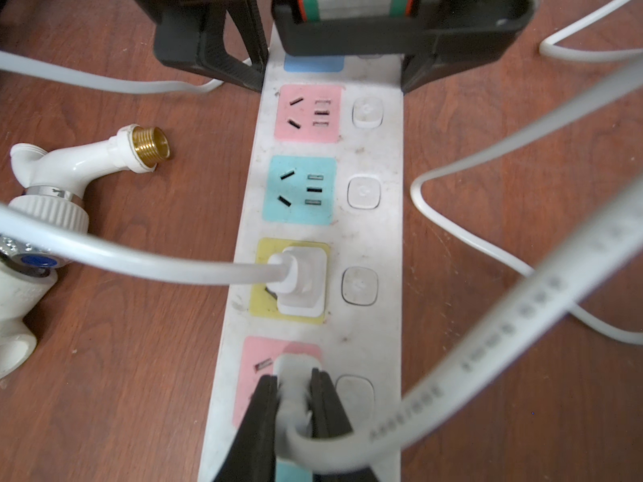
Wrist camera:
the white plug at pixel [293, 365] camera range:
3.6 in
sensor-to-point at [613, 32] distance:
7.2 in
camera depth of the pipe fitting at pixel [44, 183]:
5.8 in
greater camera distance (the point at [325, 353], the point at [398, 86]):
The point at [398, 86]
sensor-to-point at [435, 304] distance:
5.7 in
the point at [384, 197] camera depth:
5.1 in
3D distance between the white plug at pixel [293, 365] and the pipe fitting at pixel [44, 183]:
7.0 in
